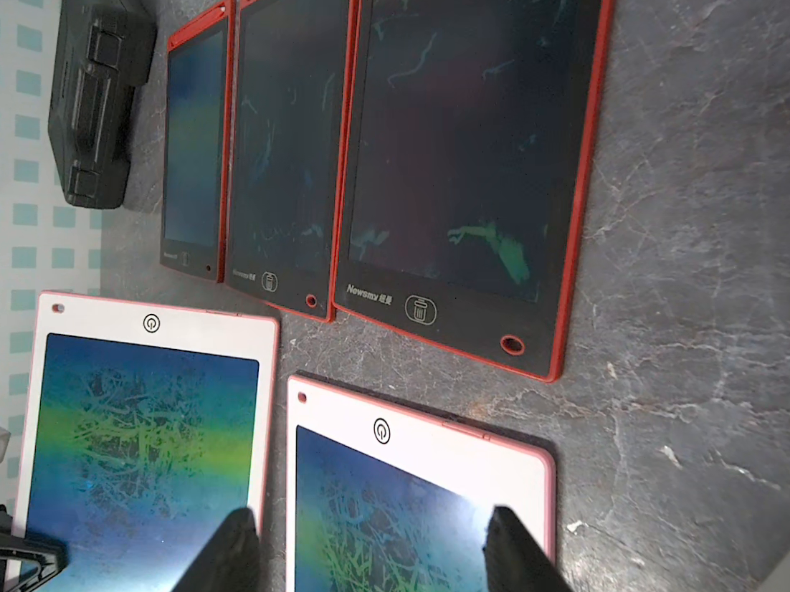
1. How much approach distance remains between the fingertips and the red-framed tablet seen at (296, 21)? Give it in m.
0.30 metres
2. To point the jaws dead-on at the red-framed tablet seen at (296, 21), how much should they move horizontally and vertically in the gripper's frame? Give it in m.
0.06 metres left and 0.08 metres up
